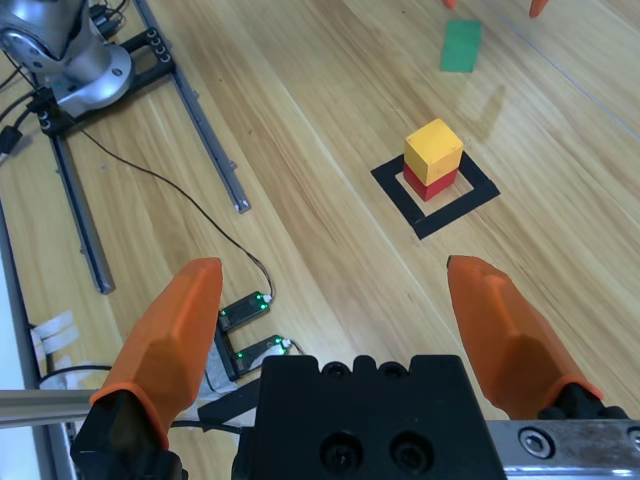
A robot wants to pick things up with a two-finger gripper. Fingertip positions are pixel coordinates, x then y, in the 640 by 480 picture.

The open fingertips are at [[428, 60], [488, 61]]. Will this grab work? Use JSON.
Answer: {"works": true}

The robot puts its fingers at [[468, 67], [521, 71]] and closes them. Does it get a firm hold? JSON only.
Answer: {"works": false, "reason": "finger_hits_object"}

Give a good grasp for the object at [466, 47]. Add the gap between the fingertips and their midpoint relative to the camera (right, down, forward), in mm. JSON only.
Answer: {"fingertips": [[434, 52], [484, 54]], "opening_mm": 60, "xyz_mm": [172, -241, 480]}

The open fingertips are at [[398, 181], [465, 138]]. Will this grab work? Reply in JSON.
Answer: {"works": true}

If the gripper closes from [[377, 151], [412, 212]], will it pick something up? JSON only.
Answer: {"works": false, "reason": "misses"}

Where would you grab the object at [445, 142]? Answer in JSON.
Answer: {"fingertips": [[400, 142], [463, 176]]}

